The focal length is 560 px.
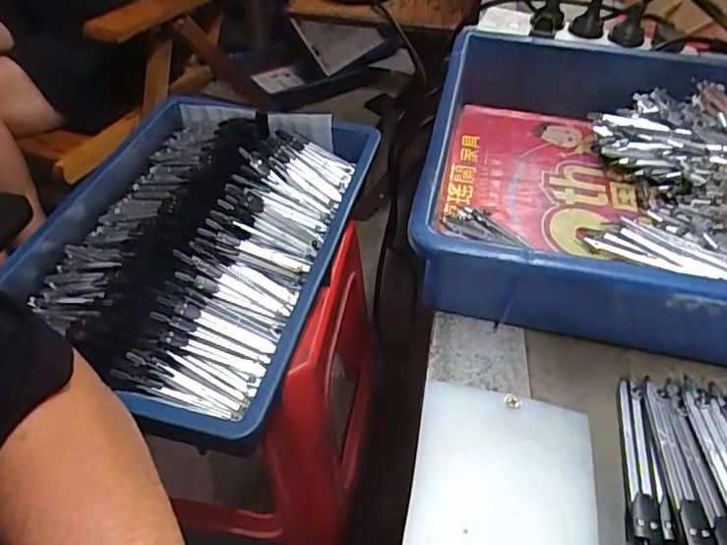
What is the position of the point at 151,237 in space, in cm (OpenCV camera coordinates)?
(-20.1, -3.3, 53.0)

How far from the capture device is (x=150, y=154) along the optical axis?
0.659 m

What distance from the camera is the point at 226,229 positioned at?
0.533 m

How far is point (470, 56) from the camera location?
48.2 centimetres

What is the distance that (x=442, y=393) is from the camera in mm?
324

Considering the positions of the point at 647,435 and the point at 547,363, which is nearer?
the point at 647,435

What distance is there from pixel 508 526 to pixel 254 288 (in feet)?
1.053

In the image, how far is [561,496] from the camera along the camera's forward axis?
0.286 metres

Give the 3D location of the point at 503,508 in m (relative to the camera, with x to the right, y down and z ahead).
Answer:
(0.070, 0.118, 0.281)

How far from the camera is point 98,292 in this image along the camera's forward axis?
0.494 m

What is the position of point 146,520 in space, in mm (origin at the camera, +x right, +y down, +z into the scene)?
(-93, 106, 239)

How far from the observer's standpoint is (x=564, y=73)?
0.492m

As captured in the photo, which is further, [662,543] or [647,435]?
[647,435]

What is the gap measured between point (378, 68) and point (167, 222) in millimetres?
1024

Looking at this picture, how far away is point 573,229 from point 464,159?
11.0 centimetres

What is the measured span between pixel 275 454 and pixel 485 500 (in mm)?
306

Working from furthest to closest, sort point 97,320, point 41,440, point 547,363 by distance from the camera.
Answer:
1. point 97,320
2. point 547,363
3. point 41,440

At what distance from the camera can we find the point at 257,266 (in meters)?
0.534

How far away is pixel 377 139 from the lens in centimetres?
66.8

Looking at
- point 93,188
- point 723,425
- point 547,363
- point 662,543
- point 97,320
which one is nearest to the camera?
point 662,543

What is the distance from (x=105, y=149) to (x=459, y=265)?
0.894 metres

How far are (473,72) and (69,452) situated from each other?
42.4cm
